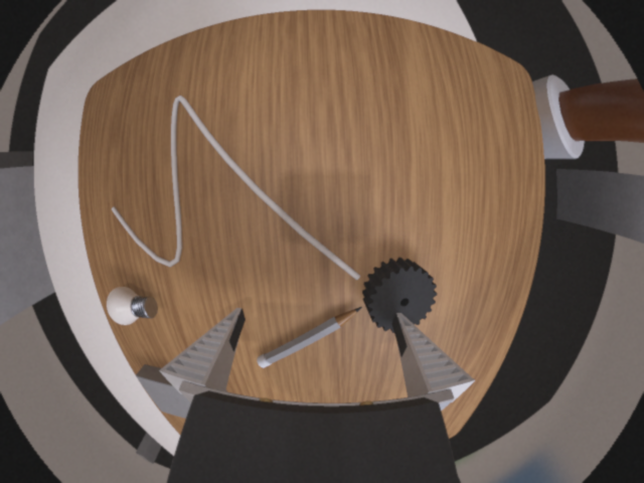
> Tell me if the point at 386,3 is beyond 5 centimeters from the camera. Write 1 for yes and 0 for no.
1
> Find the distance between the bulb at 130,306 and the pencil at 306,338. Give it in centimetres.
13.5 centimeters
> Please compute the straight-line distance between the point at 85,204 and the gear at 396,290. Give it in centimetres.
27.0 centimeters
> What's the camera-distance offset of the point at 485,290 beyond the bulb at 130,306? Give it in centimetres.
3.2 centimeters
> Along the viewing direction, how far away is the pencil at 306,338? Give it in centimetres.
13.9 centimeters
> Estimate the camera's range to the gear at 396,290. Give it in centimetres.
12.1 centimeters
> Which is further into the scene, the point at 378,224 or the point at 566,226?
the point at 566,226
